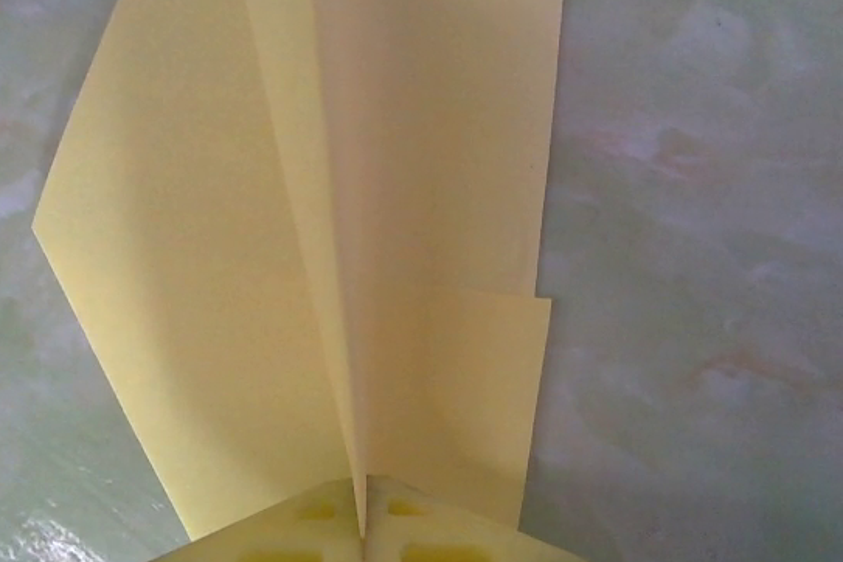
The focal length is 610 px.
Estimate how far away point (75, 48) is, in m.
0.14
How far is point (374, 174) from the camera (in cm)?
11.5
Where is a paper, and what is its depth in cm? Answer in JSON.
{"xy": [289, 218], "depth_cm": 11.6}
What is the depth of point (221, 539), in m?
0.07
